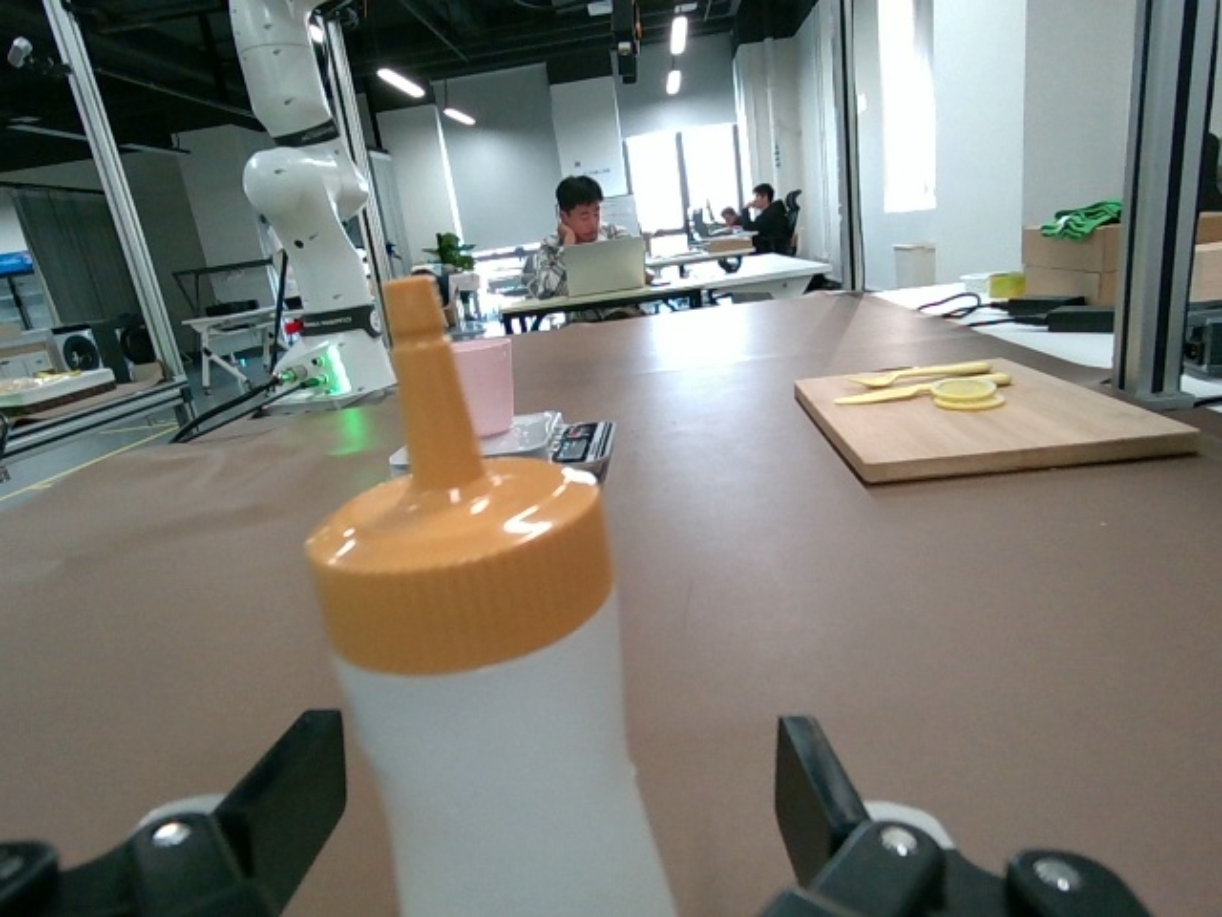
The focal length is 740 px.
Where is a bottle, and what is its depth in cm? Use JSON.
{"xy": [464, 581], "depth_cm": 10.9}
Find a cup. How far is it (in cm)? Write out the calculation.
Location: (485, 362)
Opposite edges: (481, 341), (487, 436)
Apparent size = sqrt((487 - 481)^2 + (436 - 341)^2) = 95 px
Physical size: about 8.9 cm
Depth = focal length * physical size / apparent size = 740 * 8.9 / 95 = 69.3 cm
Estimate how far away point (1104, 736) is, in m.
0.272
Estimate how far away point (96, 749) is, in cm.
34.7
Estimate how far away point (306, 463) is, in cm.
84.7
